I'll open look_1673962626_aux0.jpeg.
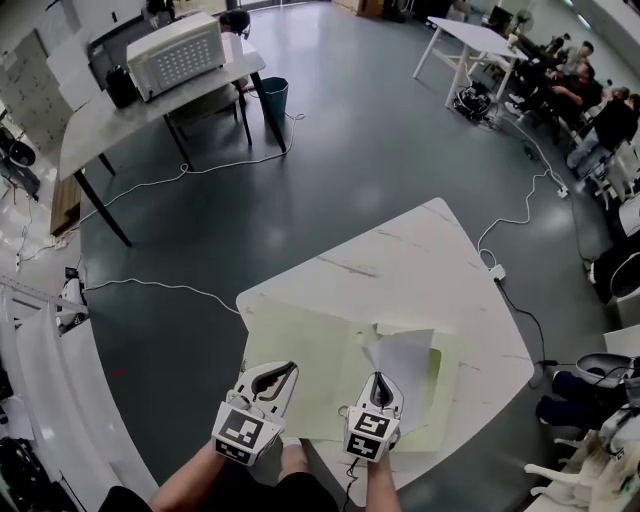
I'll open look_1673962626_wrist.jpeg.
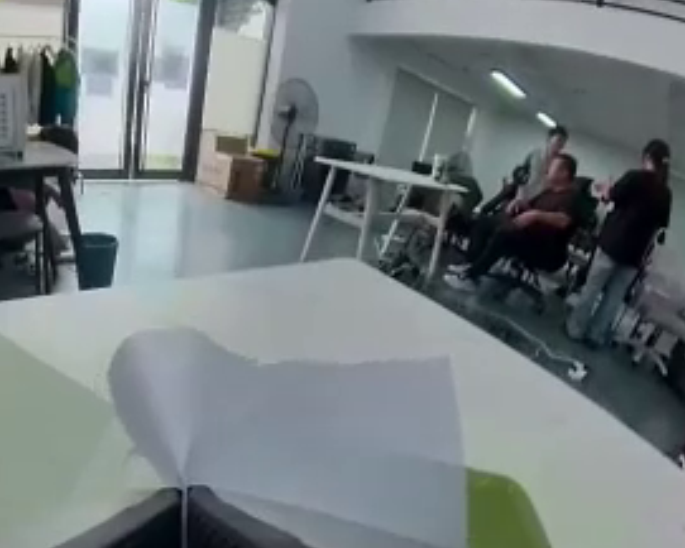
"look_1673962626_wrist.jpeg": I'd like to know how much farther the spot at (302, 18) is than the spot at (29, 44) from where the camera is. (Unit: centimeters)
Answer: 237
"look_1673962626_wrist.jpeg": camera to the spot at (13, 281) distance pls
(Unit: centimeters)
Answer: 173
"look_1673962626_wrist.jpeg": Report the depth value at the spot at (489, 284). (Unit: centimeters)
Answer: 439
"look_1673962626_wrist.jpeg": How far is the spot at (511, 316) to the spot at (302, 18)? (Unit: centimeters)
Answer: 494
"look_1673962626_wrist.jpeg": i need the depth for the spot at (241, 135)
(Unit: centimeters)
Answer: 581
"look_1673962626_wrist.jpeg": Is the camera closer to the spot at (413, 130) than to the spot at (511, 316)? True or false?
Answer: false
